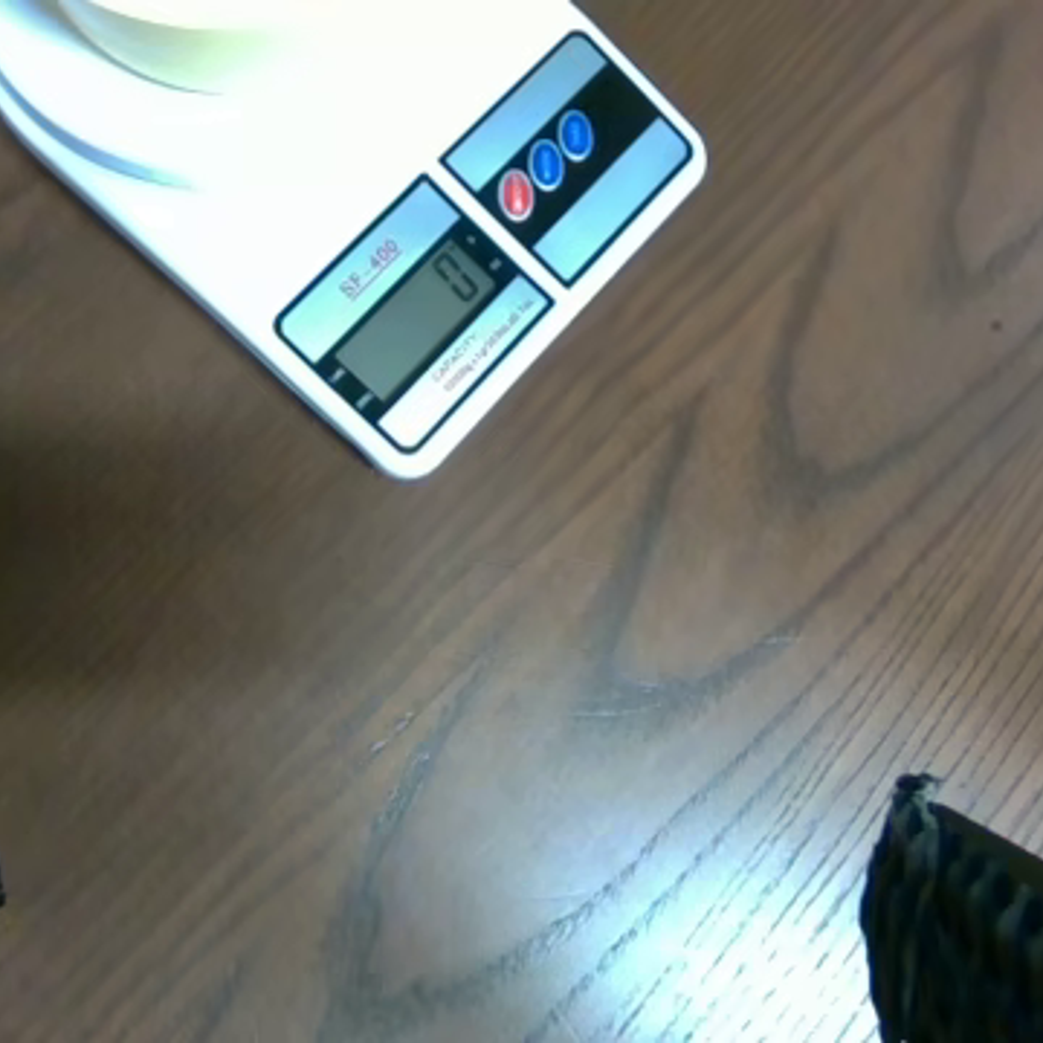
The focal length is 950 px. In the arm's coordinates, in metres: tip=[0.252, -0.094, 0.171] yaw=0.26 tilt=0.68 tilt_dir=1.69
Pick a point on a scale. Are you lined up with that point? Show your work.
Scale: pixel (392, 204)
Spot straight below the gripper: (361, 771)
Error right in the image ~ 0.005 m
Error up in the image ~ 0.162 m
Image right, in the arm's axes = (cos(yaw), sin(yaw)) = (cos(0.26), sin(0.26)) = (0.966, 0.257)
Image up, in the arm's axes = (-sin(yaw), cos(yaw)) = (-0.257, 0.966)
Move = error right * image right + error up * image up = 0.005 * (0.966, 0.257) + 0.162 * (-0.257, 0.966) = (-0.037, 0.158) m
Goal = tip + move = (0.252, -0.094) + (-0.037, 0.158) = (0.215, 0.064) m
Length of the move = sqrt((-0.037)**2 + 0.158**2) = 0.162 m
Lined up (within 0.02 m)? 0.162 >= 0.02, so no
